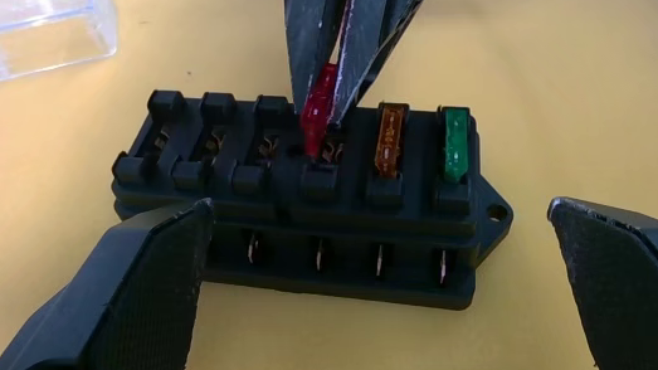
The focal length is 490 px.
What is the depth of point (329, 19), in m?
0.117
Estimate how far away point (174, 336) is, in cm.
7.7
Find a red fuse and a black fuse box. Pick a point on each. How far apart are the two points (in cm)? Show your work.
Red fuse: pixel (316, 112), depth ≈ 12.2 cm
Black fuse box: pixel (322, 225), depth ≈ 12.2 cm
Difference across the image ≈ 2.8 cm
Depth difference = 12.2 - 12.2 = 0.0 cm
Total distance = √(difference across the image² + depth difference²) = √(2.8² + 0.0²) = 2.8 cm
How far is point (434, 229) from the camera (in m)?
0.116
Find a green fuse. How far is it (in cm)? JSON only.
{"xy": [456, 149], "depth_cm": 11.8}
